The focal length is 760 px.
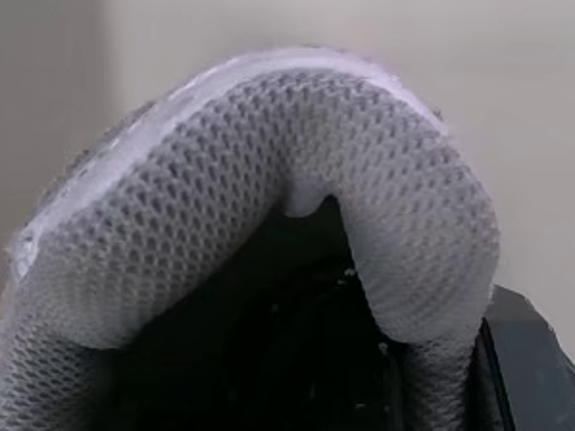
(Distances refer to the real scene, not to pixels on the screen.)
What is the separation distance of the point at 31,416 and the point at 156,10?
5.4 centimetres

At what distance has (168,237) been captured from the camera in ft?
0.205

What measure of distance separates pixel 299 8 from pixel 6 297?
0.054m

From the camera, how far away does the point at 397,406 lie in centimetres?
6.5

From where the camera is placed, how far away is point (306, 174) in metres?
0.065

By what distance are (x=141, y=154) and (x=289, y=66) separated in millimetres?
14

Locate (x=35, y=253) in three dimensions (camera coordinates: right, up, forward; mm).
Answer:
(-20, -3, 63)

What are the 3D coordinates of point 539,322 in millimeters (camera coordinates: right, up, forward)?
(26, -11, 76)

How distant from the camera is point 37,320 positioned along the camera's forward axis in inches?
2.58

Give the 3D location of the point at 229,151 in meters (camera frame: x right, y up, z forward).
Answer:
(-0.004, 0.005, 0.062)

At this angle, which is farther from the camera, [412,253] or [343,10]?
[343,10]

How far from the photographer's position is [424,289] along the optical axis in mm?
65

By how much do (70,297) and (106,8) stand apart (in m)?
0.048

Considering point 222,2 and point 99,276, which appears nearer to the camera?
point 99,276

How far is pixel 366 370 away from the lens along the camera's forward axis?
6.8cm

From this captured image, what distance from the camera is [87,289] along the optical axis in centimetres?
6.2

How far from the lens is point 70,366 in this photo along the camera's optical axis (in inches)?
2.64

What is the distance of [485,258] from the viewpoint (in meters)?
0.066

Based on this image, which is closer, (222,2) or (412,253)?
(412,253)

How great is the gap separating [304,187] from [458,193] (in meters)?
0.013

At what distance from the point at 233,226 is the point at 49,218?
1.5cm
